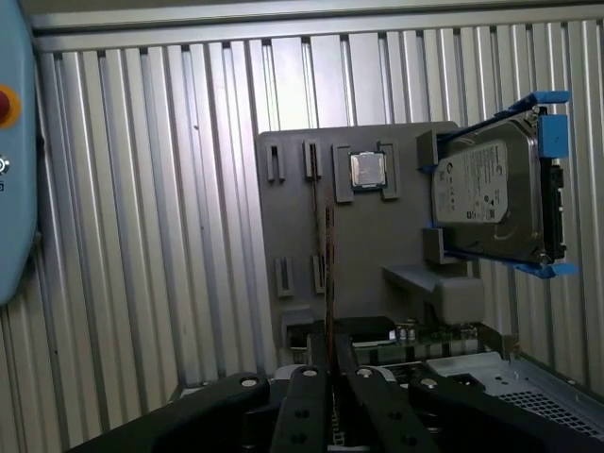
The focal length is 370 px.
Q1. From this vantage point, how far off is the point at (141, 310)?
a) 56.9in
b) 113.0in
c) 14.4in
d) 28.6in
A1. c

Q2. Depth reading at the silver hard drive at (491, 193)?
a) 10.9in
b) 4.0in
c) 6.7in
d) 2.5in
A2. a

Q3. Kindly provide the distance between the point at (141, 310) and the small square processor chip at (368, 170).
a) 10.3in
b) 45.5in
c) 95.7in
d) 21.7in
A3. a

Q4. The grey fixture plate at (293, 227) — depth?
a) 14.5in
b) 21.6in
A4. a

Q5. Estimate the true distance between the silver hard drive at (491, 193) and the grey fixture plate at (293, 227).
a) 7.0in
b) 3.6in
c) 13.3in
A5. a

